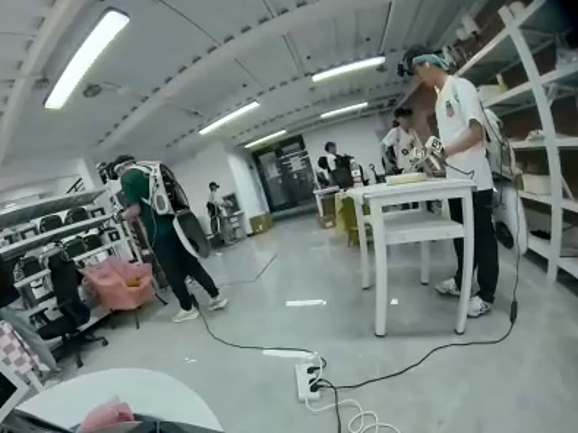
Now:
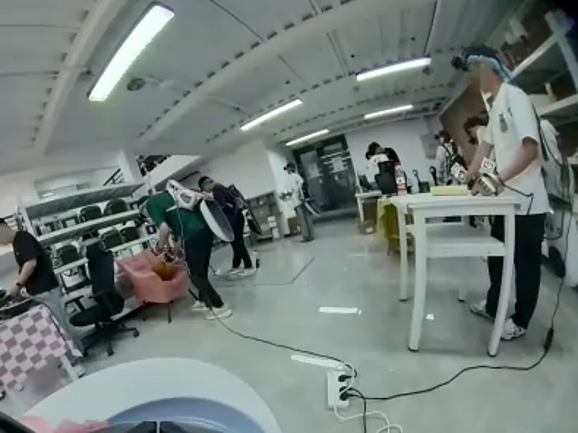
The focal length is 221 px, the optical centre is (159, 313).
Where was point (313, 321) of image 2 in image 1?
[280, 315]
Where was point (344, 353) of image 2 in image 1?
[312, 344]
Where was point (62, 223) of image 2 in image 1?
[21, 235]
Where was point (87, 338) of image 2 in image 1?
[55, 351]
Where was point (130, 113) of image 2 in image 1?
[88, 120]
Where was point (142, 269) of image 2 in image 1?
[107, 277]
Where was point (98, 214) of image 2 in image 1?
[59, 223]
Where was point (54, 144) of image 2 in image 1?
[13, 153]
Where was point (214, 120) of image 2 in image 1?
[173, 125]
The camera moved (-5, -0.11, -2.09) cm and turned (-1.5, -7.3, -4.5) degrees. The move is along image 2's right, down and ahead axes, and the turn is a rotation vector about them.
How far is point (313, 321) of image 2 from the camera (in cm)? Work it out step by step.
Match in image 1: (280, 315)
Lens distortion: too large to triangulate
Depth: about 149.4 cm
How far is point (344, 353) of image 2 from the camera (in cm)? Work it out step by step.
Match in image 1: (312, 344)
Lens distortion: too large to triangulate
Depth: about 107.7 cm
